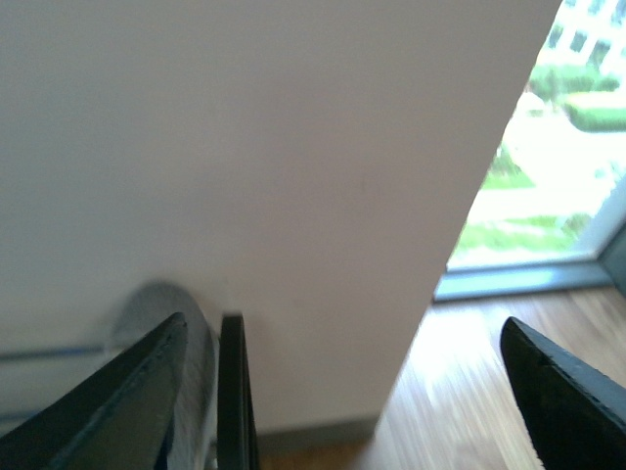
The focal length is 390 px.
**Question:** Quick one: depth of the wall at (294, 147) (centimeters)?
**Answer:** 29.9 cm.

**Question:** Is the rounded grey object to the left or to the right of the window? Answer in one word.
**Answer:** Left

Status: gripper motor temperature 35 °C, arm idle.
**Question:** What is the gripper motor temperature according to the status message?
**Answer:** The gripper motor temperature is 35 °C.

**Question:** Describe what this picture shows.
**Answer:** A blurry indoor view past dark gripper fingers shows a plain pale wall, a light wood-look floor, and a bright window with greenery outside.

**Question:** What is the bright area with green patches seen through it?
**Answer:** It is a window looking outdoors.

